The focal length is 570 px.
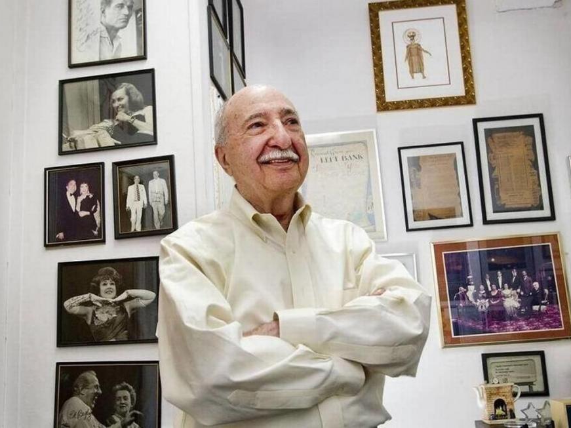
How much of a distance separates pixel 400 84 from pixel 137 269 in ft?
5.22

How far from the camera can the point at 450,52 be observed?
8.85ft

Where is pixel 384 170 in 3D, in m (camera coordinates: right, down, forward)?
(0.46, -0.20, 2.64)

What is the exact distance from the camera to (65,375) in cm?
169

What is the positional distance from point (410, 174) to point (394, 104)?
341 mm

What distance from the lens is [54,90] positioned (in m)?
1.86

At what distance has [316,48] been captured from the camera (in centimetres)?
277

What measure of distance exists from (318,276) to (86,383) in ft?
2.75

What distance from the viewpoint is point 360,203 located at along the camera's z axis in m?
2.60

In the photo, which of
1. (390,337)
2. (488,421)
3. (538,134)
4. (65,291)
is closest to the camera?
(390,337)

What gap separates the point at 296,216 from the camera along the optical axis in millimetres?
1322

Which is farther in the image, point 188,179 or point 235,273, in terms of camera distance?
point 188,179

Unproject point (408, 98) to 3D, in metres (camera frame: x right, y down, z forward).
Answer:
(0.58, -0.54, 2.67)

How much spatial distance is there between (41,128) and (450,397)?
1907 millimetres

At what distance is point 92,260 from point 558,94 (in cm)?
217

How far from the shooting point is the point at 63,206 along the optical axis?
1.79 metres

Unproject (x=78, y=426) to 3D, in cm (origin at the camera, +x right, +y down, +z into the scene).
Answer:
(-59, 61, 166)

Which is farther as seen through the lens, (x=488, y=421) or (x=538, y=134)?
(x=538, y=134)

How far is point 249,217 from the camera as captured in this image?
4.21 ft

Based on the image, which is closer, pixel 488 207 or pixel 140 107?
pixel 140 107

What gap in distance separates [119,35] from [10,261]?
0.79 meters

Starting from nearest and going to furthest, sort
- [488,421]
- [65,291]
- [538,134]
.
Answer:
[65,291], [488,421], [538,134]

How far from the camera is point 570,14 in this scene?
105 inches
